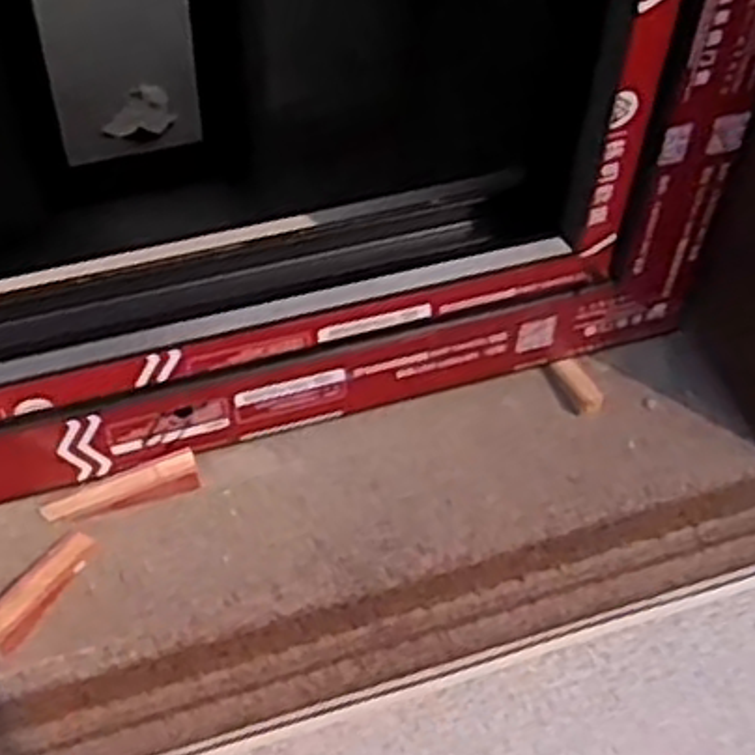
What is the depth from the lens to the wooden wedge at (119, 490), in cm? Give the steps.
Edges: (44, 519), (198, 465)
Actual size across the view ≈ 9.8 cm
Apparent size = √((198 - 44)² + (519 - 465)²) = 163 px
Focal length ≈ 1100 px
Distance from the camera = focal length × actual size / apparent size = 1100 × 9.8 / 163 = 66.1 cm
